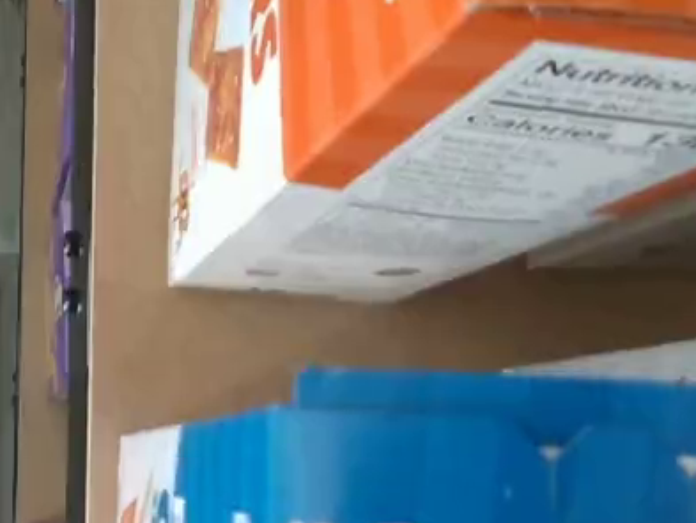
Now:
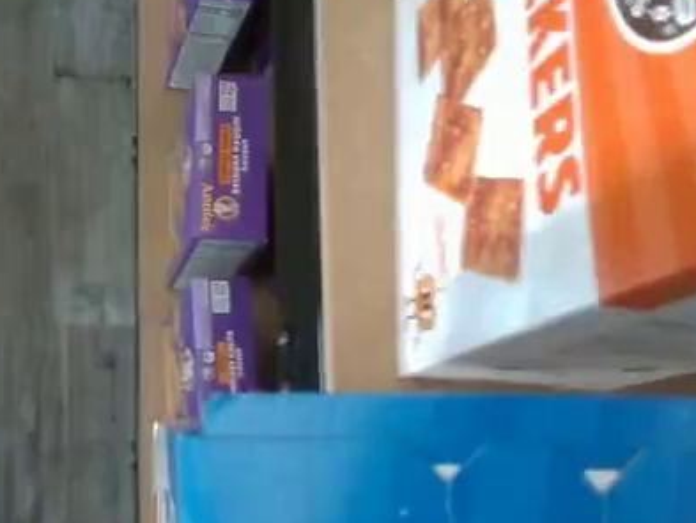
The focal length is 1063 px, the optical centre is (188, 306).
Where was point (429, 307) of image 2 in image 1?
[185, 206]
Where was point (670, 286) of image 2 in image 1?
[340, 153]
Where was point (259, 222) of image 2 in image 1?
hidden
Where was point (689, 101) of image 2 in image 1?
out of view
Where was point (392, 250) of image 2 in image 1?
[169, 148]
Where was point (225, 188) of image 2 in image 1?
hidden
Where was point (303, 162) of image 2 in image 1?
[89, 52]
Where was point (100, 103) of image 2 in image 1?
out of view
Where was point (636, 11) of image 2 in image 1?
out of view
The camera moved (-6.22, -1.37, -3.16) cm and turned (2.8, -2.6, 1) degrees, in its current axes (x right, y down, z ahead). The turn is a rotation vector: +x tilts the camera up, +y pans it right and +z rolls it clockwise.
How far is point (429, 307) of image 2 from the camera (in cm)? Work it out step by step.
Match in image 1: (185, 206)
Lens distortion: small
Without the rotation = (185, 206) rotated by (-2.8, 2.6, -1) degrees = (232, 258)
Shift in x = 232 - 429 = -197 px
Pixels from centre = 232 - 188 = 44 px
Depth = (focal length · move right - pixels from centre · move ahead) / shift = (1063 · (-6.22) - 44 · (-3.16)) / (-197) = (-6611.86 - (-139.04)) / (-197) = -6472.82 / (-197) = 32.9 cm
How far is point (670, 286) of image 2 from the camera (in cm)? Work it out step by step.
Match in image 1: (340, 153)
Lens distortion: small
Without the rotation = (340, 153) rotated by (-2.8, 2.6, -1) degrees = (386, 202)
Shift in x = 386 - 670 = -284 px
Pixels from centre = 386 - 188 = 198 px
Depth = (focal length · move right - pixels from centre · move ahead) / shift = (1063 · (-6.22) - 198 · (-3.16)) / (-284) = (-6611.86 - (-625.68)) / (-284) = -5986.18 / (-284) = 21.1 cm
